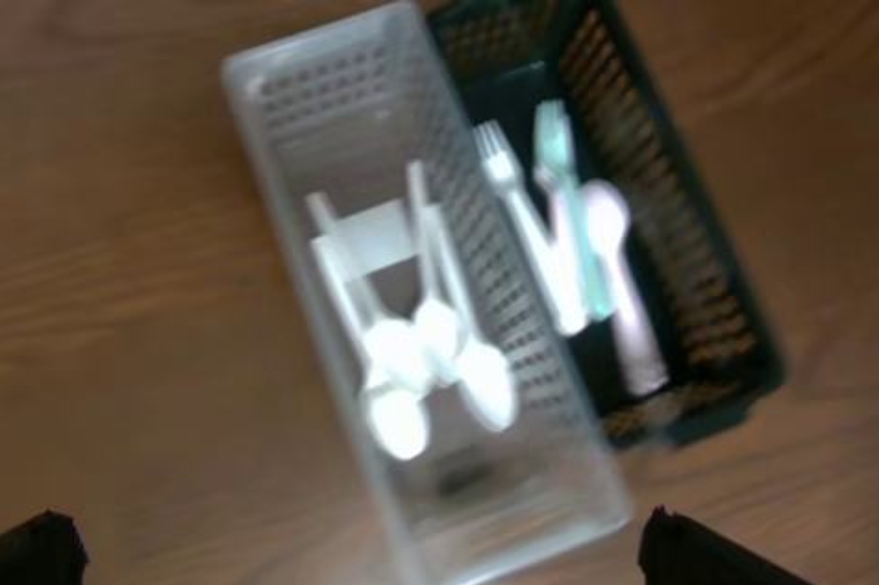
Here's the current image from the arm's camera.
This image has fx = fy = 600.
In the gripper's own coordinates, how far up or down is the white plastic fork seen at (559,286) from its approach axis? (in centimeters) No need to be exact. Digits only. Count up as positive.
-8
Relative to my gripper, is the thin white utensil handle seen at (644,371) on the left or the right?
right
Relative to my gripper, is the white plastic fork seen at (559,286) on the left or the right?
right
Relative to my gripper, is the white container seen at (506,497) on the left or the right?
right
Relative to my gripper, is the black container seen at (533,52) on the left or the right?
right
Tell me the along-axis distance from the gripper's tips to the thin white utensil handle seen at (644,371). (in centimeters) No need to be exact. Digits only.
29
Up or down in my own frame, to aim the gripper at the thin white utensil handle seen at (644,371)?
down
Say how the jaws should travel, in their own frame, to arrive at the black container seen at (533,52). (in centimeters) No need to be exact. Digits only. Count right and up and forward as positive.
(13, 6, 42)
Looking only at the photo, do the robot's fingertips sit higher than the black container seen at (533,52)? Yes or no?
no
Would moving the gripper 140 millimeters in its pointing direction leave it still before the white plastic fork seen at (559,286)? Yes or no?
yes
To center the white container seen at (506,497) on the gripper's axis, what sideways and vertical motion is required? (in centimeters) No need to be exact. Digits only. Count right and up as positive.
(10, -21)
